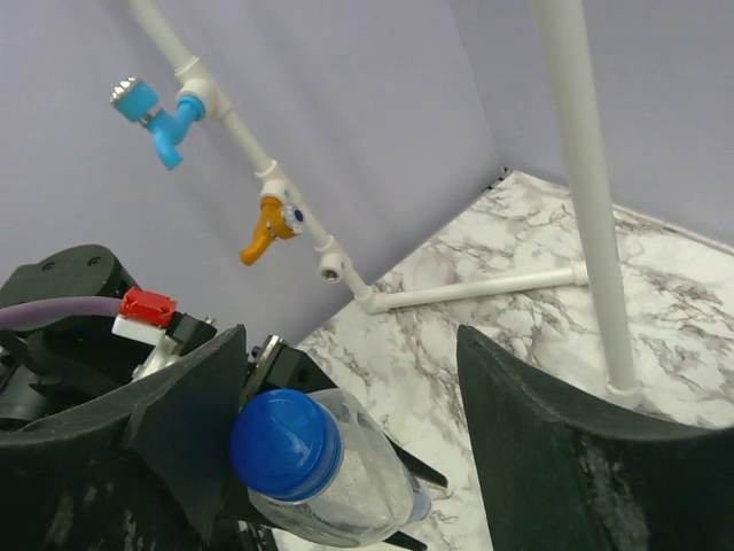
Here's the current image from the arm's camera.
Tell me the distance from the viewpoint to the blue cap at (x=287, y=439). Report lengths in millimetres. Number only.
126
Would the blue cap at (x=287, y=439) make it through a 60 millimetres-wide passage?
Yes
How much distance lies between the blue cap at (x=287, y=439) and the bottle at (x=319, y=470), point to point (millimetres)? Number only.
13
